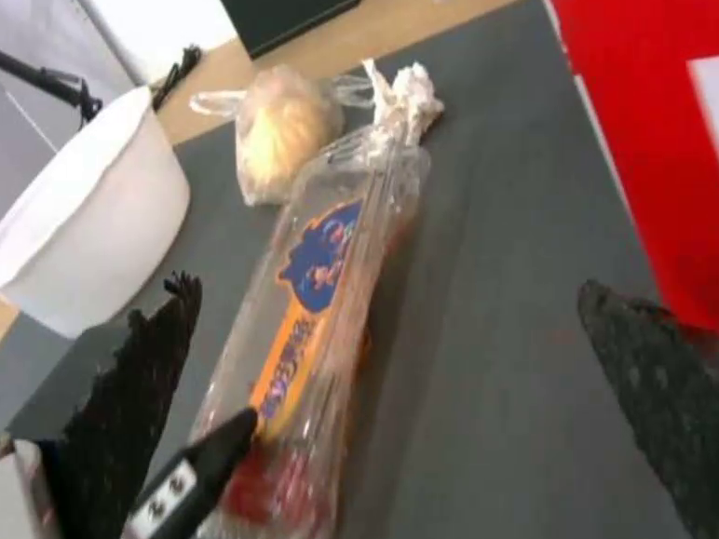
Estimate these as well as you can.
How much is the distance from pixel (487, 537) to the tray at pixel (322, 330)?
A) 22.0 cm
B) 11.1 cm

B) 11.1 cm

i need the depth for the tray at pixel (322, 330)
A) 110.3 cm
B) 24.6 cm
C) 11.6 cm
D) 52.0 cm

B) 24.6 cm

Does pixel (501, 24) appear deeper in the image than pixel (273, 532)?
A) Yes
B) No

A) Yes

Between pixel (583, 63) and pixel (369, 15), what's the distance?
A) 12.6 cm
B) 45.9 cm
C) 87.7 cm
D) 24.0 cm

B) 45.9 cm

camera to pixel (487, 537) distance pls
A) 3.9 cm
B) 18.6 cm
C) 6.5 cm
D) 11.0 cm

B) 18.6 cm

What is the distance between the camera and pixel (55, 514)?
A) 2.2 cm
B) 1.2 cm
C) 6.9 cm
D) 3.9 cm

C) 6.9 cm

